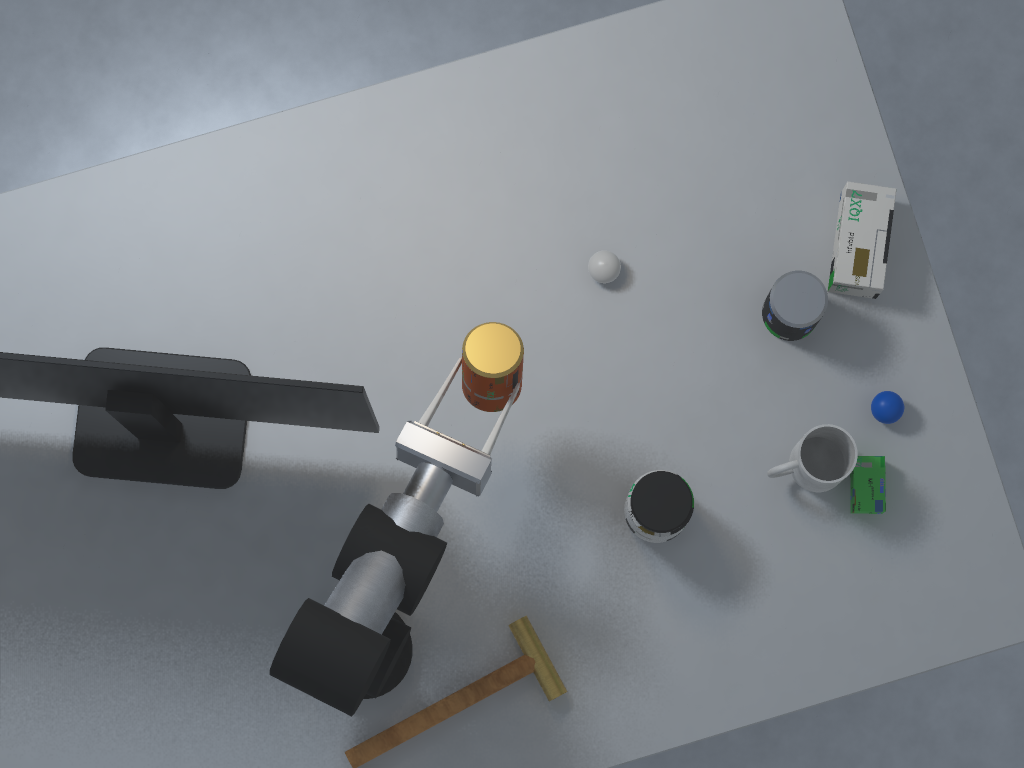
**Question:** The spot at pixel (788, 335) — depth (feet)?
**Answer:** Approximately 10.9 ft.

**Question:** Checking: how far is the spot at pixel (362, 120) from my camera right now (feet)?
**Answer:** That's 11.2 ft.

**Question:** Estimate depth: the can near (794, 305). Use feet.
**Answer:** Its depth is about 10.7 ft.

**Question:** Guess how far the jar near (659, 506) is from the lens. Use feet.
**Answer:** About 10.5 ft.

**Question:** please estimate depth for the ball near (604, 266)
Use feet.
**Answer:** Maybe 10.9 ft.

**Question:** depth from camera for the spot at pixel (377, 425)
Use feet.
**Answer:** The spot at pixel (377, 425) sits about 10.5 ft away.

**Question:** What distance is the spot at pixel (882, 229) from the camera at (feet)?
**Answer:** Maybe 10.9 ft.

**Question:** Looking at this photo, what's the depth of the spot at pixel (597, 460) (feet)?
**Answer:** It's 10.9 ft away.

